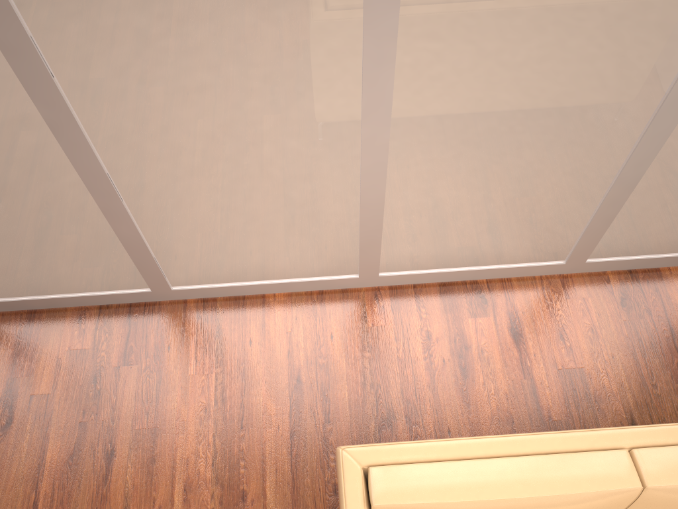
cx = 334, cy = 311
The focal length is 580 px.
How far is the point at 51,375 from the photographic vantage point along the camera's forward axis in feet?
9.23

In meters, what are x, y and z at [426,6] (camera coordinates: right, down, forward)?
(0.25, -0.84, 1.61)

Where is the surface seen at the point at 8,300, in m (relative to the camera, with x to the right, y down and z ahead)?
(-1.60, -0.05, 2.87)

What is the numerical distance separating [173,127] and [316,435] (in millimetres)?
1439

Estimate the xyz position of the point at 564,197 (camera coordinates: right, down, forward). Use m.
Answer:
(0.95, -0.47, 2.41)

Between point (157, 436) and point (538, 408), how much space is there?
1746mm

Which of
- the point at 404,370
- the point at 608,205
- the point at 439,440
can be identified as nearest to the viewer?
the point at 439,440

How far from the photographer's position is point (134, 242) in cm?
249

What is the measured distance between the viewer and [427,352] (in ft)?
9.23

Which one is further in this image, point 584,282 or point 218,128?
point 584,282

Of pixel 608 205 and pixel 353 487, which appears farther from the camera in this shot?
pixel 608 205

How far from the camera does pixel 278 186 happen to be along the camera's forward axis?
2.24 metres

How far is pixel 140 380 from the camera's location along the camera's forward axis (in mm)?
2789

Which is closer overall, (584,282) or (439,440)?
(439,440)

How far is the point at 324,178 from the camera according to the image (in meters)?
2.21

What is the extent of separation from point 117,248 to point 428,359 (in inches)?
59.1

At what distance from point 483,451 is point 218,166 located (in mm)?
1336

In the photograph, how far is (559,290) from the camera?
2.95 m

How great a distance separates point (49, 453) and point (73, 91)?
1.64 meters

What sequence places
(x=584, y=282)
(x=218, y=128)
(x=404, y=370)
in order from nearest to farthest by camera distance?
(x=218, y=128) → (x=404, y=370) → (x=584, y=282)

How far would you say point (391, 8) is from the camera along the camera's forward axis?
160cm

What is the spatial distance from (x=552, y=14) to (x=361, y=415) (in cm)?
174

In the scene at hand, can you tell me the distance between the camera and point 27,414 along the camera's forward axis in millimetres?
2726
